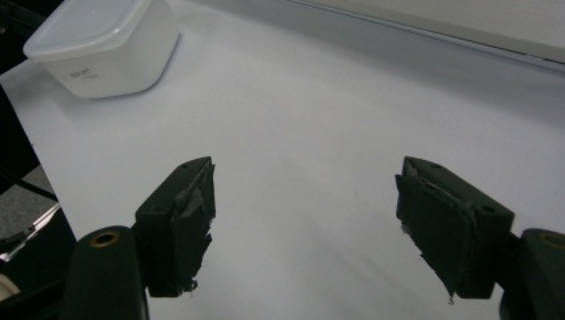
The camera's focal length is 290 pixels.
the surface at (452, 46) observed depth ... 223 mm
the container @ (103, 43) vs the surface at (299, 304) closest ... the surface at (299, 304)
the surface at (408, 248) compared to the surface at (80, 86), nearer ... the surface at (408, 248)
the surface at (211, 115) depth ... 247 mm
